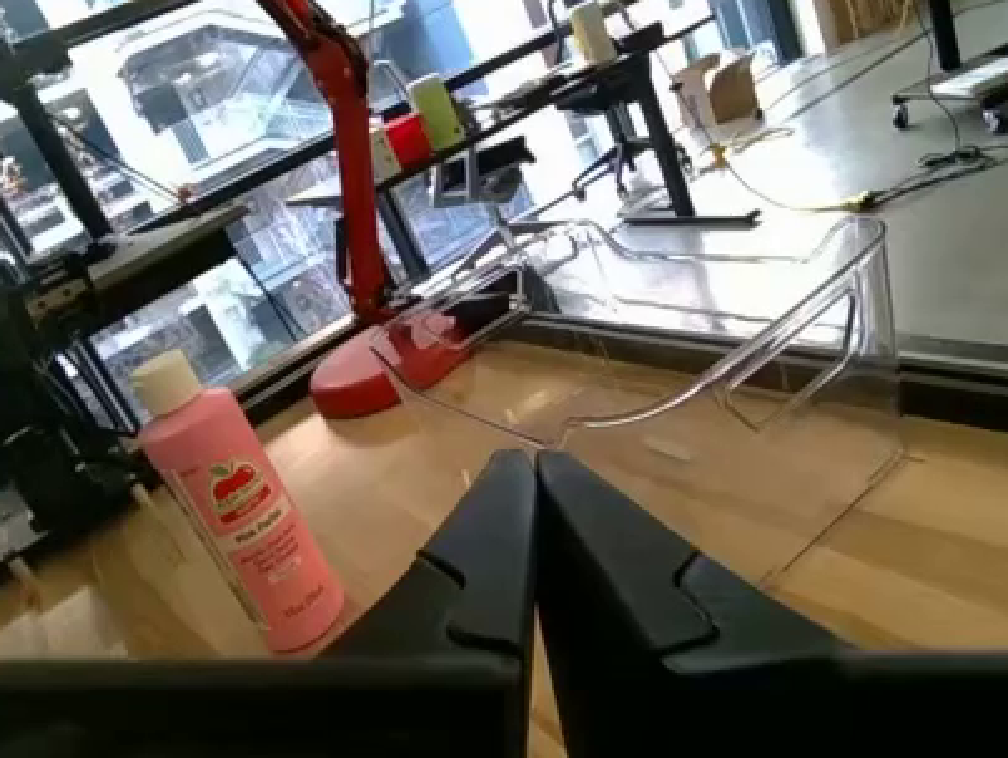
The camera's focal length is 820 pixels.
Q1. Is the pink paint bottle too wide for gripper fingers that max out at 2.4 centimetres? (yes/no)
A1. yes

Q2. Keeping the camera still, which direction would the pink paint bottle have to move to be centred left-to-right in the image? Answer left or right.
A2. right

